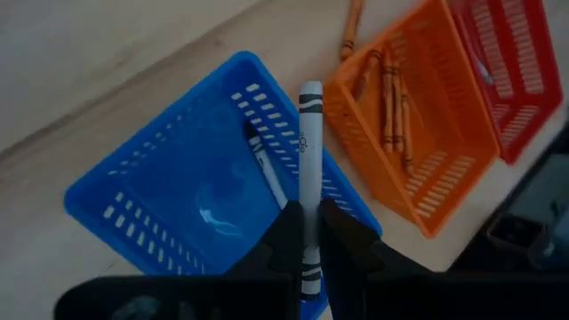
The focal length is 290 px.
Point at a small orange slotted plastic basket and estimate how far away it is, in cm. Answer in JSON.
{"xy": [455, 146], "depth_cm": 27.6}
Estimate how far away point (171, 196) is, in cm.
19.8
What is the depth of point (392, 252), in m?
0.064
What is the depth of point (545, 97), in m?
0.291
